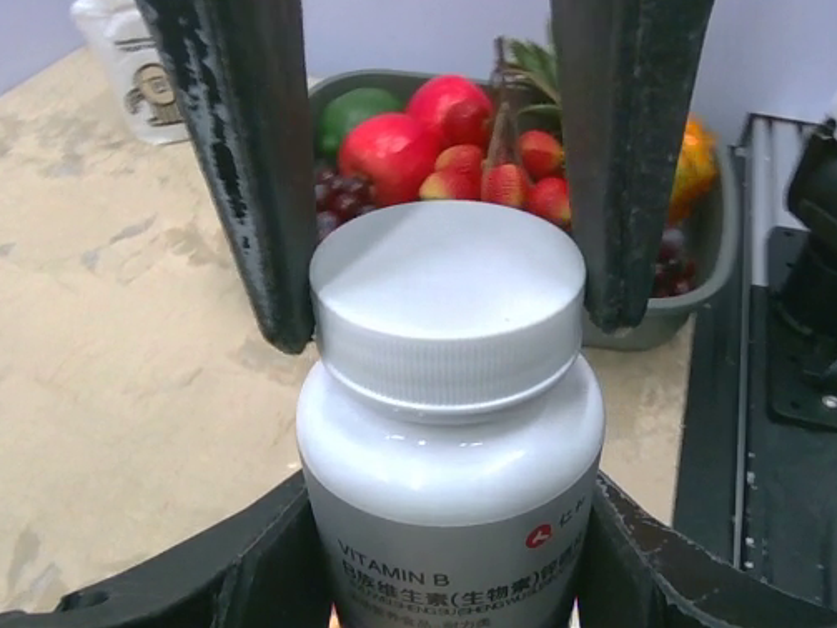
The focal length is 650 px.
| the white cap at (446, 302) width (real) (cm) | 3.4 |
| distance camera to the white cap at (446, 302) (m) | 0.082 |
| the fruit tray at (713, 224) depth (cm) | 45.8 |
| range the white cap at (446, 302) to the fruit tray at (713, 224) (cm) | 42.0 |
